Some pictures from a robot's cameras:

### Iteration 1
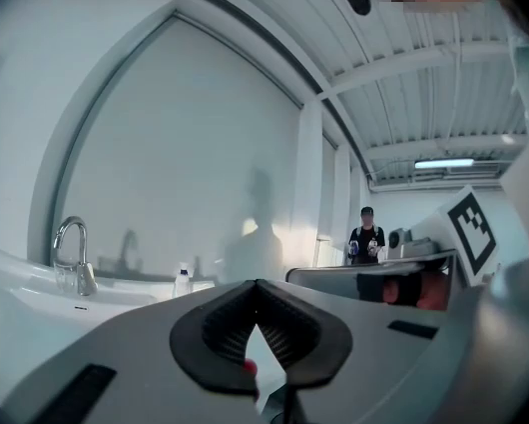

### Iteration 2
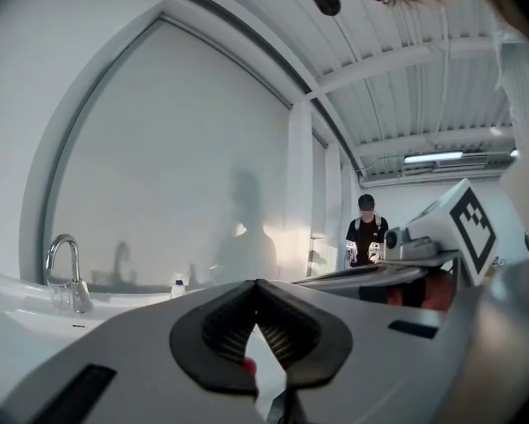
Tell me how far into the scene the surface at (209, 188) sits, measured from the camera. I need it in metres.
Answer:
Around 0.79 m.
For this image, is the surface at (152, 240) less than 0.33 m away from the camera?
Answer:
no
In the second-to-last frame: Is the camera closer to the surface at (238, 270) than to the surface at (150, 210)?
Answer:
no
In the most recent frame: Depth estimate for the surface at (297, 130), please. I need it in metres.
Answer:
It's about 1.40 m away.
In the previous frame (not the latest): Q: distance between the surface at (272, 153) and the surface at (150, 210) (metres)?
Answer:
Approximately 0.92 m.
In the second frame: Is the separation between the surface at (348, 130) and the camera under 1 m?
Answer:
no
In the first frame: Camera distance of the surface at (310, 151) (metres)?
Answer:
It's about 1.34 m away.
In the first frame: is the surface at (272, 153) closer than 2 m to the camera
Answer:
yes
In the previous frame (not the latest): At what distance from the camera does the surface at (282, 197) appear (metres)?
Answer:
Roughly 1.21 m.
